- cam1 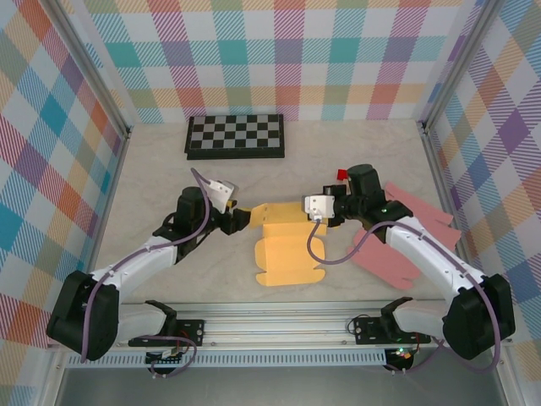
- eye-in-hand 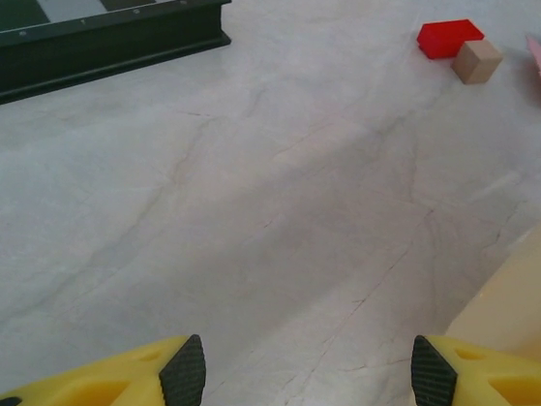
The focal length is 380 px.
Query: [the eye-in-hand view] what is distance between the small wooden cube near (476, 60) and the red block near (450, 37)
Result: 4.3 centimetres
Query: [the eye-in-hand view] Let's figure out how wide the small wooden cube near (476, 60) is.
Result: 3.9 centimetres
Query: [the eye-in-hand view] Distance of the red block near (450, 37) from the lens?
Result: 39.0 centimetres
